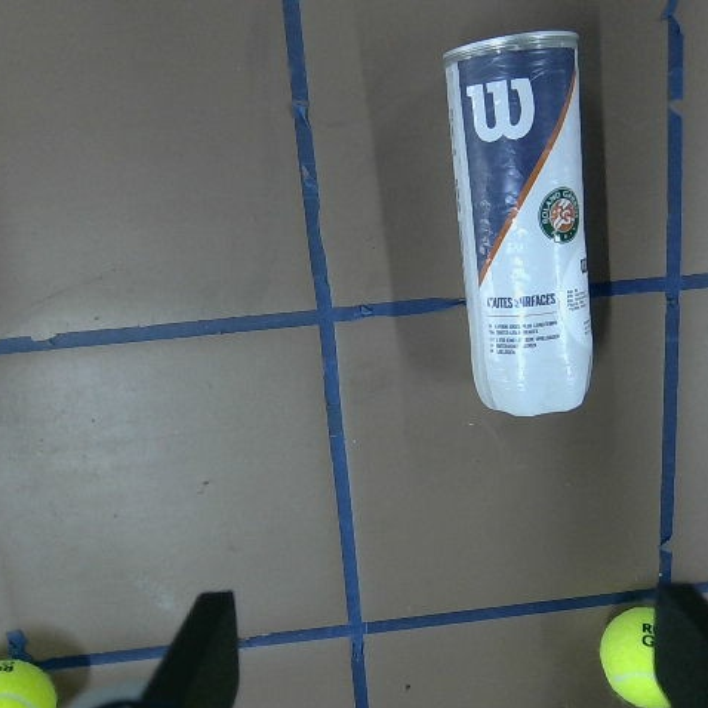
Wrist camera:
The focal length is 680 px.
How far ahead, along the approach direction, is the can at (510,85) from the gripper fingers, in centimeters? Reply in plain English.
Looking down the gripper's axis, the fingertips are behind the can at (510,85) by 22.1 centimeters.

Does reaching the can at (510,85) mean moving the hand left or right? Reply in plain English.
Measured against the claw, the can at (510,85) lies right.

